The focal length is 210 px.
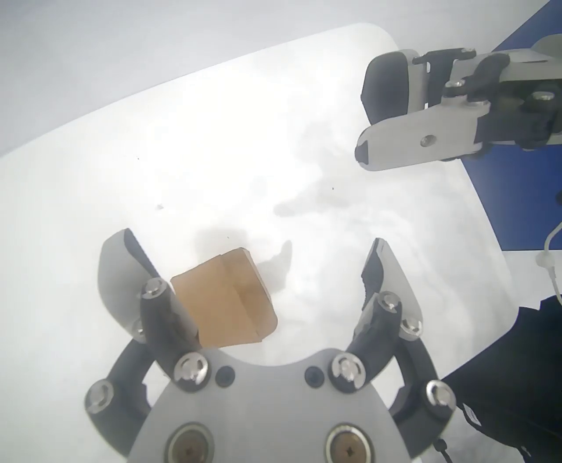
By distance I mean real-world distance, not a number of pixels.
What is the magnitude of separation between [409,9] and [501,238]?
0.480 meters

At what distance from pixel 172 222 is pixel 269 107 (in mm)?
229

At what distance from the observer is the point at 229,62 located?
0.326 m

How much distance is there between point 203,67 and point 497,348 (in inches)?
26.28

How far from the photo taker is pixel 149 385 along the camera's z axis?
275 millimetres

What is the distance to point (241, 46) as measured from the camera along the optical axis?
0.332 m

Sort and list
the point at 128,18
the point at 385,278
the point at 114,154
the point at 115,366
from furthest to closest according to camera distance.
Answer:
the point at 128,18 → the point at 114,154 → the point at 385,278 → the point at 115,366

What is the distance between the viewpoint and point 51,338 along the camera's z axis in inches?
10.64

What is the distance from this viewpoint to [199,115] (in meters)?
0.314

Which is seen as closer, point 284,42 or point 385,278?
point 385,278

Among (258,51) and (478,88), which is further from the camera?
(258,51)

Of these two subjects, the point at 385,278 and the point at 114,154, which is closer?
the point at 385,278

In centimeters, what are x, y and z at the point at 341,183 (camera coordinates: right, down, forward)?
(10.4, -7.3, 31.9)

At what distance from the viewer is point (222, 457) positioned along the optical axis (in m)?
0.044

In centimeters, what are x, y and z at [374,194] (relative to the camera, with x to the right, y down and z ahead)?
(15.7, -5.7, 32.1)

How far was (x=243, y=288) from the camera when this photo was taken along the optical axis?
0.176 m

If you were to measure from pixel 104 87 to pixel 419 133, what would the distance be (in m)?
0.443

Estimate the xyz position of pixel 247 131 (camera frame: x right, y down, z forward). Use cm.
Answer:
(-3.9, -15.1, 31.7)

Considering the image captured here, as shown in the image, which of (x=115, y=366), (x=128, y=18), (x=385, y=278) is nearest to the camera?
(x=115, y=366)

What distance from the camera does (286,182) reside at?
0.314 metres

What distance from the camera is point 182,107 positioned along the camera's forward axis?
12.33 inches

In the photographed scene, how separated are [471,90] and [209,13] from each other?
1.496 feet

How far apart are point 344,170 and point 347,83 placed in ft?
0.497
